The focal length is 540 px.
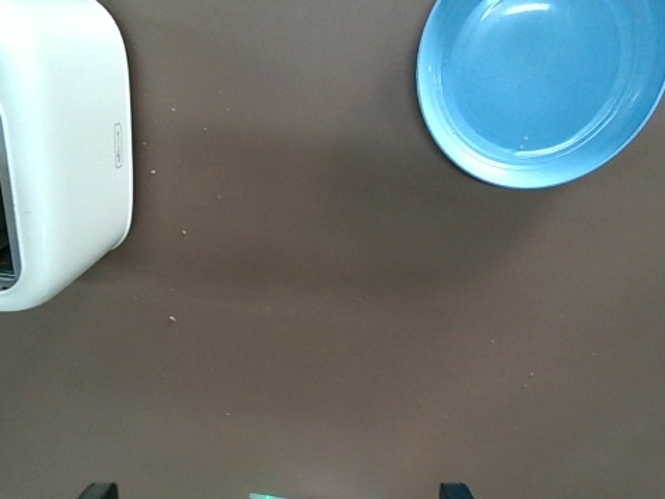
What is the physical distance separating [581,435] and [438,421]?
162mm

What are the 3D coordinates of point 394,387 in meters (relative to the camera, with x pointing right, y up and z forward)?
(0.068, -0.153, 0.595)

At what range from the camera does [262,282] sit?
1.821ft

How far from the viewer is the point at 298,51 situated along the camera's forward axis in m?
0.47

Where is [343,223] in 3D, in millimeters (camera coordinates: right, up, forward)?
(10, 24, 527)

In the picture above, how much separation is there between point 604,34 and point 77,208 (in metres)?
0.44

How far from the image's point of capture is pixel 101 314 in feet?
1.89

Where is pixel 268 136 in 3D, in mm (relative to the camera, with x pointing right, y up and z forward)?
(-59, 102, 500)

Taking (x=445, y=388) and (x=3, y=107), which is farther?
(x=445, y=388)

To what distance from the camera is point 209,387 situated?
607mm

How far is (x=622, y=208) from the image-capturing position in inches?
20.11

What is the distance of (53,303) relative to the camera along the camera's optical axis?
0.57 metres

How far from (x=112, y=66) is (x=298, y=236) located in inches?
8.59

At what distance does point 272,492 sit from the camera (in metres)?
0.66

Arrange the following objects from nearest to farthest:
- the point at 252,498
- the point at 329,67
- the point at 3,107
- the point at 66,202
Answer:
the point at 3,107
the point at 66,202
the point at 329,67
the point at 252,498

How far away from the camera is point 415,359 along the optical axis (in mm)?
581

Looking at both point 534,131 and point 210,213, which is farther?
point 210,213

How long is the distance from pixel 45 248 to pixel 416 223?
32.0cm

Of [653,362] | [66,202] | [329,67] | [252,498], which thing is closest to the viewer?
[66,202]

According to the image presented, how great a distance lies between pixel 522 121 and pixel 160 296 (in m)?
0.39

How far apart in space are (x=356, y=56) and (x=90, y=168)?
0.24 meters

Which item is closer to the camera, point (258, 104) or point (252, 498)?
point (258, 104)

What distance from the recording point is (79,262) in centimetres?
42.6
